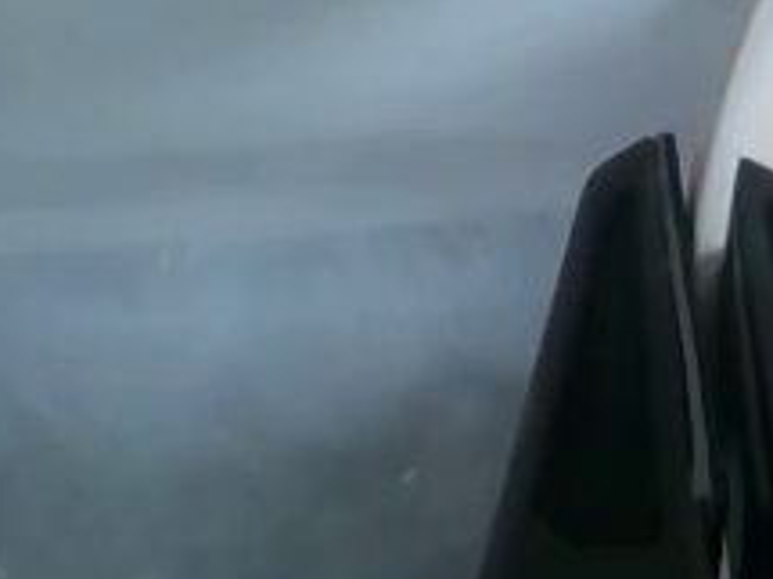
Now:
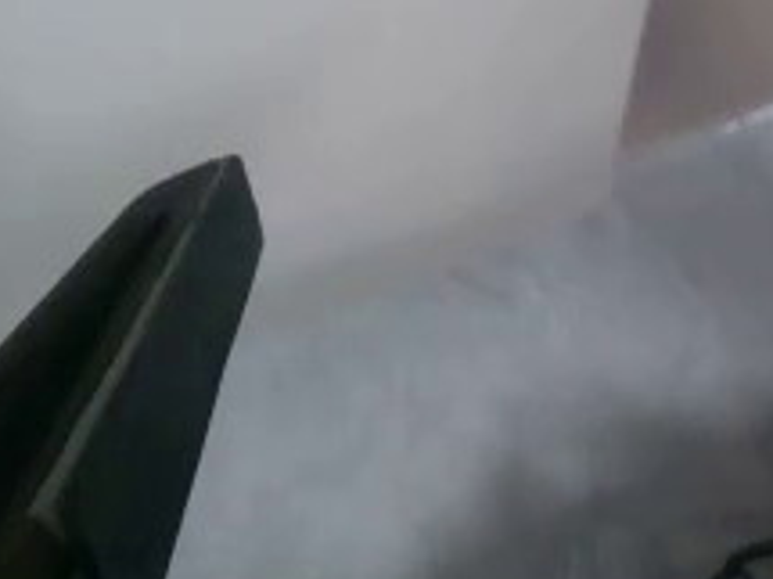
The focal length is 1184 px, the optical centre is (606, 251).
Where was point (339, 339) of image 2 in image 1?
[327, 239]
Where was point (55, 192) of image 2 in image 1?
[308, 109]
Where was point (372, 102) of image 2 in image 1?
[521, 111]
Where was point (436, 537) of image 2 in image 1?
[356, 421]
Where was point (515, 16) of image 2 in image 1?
[644, 91]
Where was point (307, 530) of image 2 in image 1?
[253, 385]
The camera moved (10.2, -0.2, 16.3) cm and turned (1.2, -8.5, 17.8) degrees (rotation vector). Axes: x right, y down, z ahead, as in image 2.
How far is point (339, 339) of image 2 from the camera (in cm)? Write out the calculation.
Same point in image 1: (327, 239)
Lens distortion: small
Without the rotation = (327, 239) rotated by (-1.2, 8.5, -17.8) degrees = (518, 321)
Shift in x = 518 - 339 = 179 px
Pixels from centre = 518 - 606 = -88 px
Depth = (focal length * move right - pixels from centre * move ahead) / shift = (1184 * 10.2 - (-88) * 16.3) / 179 = (12076.8 - (-1434.4)) / 179 = 13511.2 / 179 = 75.5 cm
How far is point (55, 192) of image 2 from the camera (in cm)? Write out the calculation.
Same point in image 1: (308, 109)
Lens distortion: small
Without the rotation = (308, 109) rotated by (-1.2, 8.5, -17.8) degrees = (463, 206)
Shift in x = 463 - 55 = 408 px
Pixels from centre = 463 - 606 = -143 px
Depth = (focal length * move right - pixels from centre * move ahead) / shift = (1184 * 10.2 - (-143) * 16.3) / 408 = (12076.8 - (-2330.9)) / 408 = 14407.7 / 408 = 35.3 cm
